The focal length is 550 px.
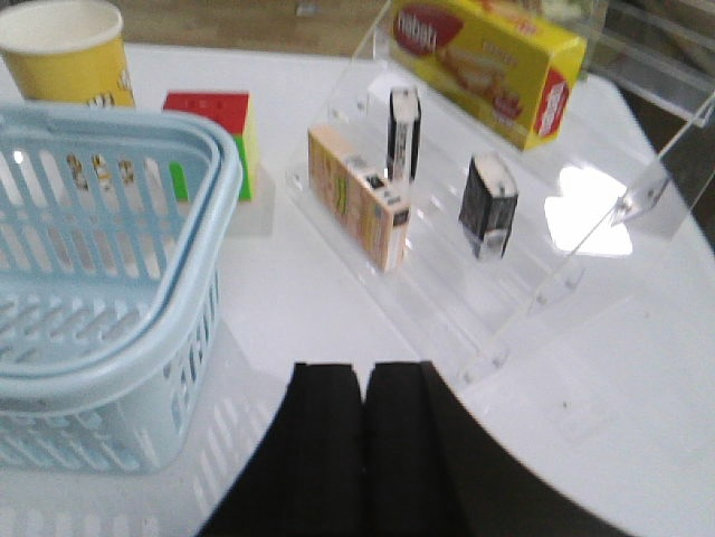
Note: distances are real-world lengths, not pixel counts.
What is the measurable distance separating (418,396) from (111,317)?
1.459 ft

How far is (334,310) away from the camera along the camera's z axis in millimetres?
510

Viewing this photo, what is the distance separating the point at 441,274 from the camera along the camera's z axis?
1.791 feet

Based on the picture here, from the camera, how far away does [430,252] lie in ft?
1.861

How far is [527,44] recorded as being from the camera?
1.305 ft

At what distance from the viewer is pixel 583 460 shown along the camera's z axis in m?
0.422

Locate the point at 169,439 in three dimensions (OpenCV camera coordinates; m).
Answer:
(-0.124, 0.123, 0.373)

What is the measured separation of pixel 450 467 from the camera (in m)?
0.080

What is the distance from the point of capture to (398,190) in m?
0.498

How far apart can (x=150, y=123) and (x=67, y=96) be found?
0.178 metres

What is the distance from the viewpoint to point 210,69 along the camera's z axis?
0.820 meters

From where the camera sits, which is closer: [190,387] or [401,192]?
[190,387]

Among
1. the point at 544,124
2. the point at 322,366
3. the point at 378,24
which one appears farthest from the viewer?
the point at 378,24

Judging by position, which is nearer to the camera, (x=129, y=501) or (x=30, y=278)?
(x=129, y=501)

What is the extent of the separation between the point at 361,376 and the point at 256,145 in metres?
0.311

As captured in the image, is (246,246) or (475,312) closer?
(475,312)

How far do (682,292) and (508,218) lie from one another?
245mm

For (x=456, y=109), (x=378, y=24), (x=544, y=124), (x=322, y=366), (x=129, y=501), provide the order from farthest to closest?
(x=378, y=24), (x=456, y=109), (x=544, y=124), (x=129, y=501), (x=322, y=366)

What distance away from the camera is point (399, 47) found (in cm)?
52.8

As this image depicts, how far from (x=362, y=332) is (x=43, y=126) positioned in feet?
0.978

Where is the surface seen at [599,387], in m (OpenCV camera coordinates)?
(0.206, 0.111, 0.466)

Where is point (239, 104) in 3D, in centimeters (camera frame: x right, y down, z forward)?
(-12.1, -16.0, 58.4)

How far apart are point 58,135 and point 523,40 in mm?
341
